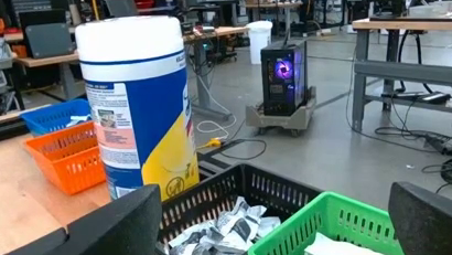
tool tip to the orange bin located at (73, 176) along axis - 30.2 cm.
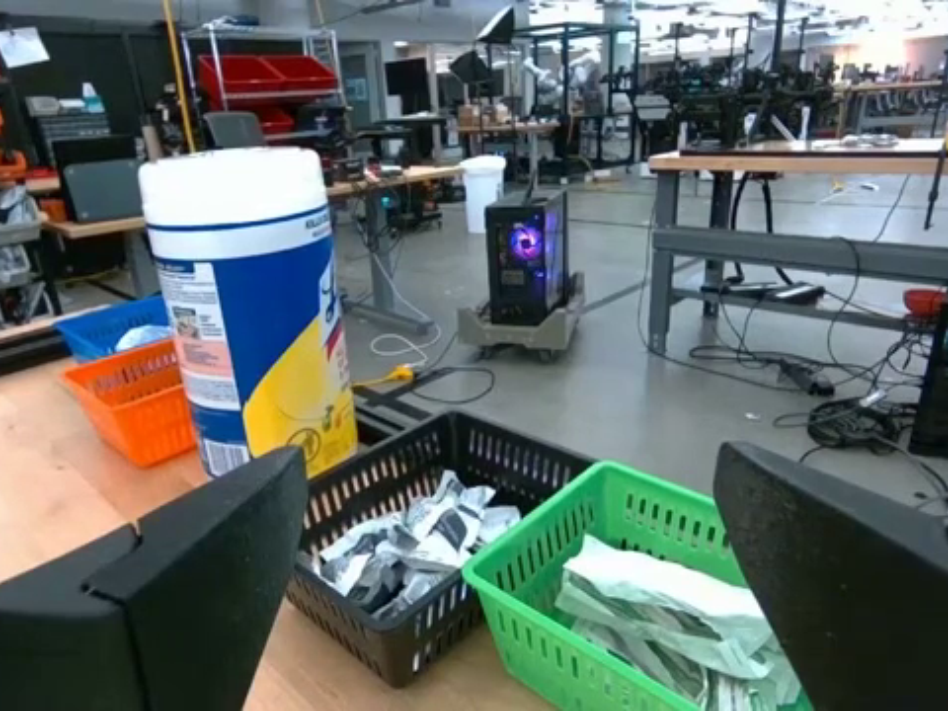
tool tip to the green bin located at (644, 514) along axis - 17.3 cm.
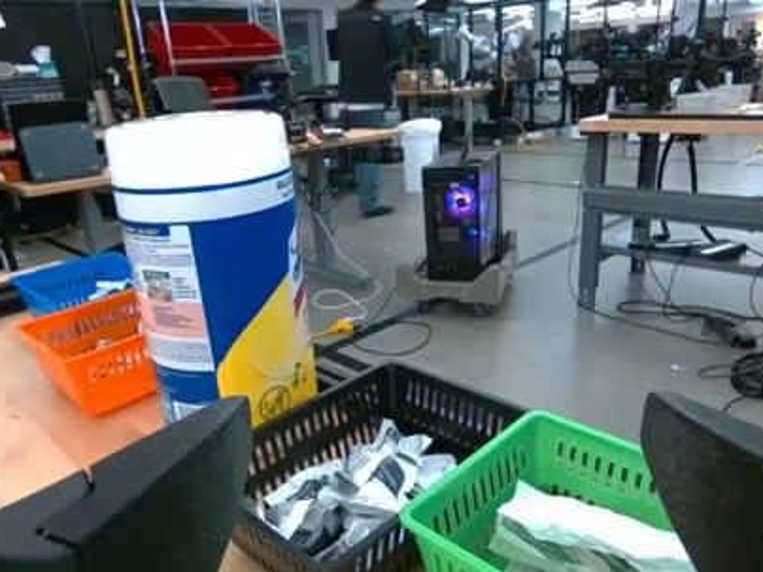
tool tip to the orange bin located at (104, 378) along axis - 30.3 cm.
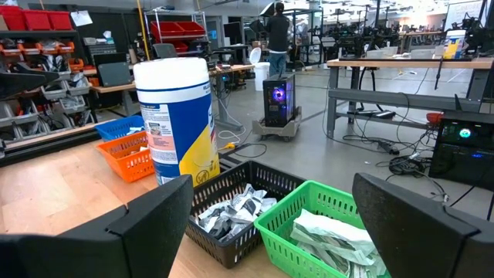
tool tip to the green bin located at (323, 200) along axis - 17.4 cm.
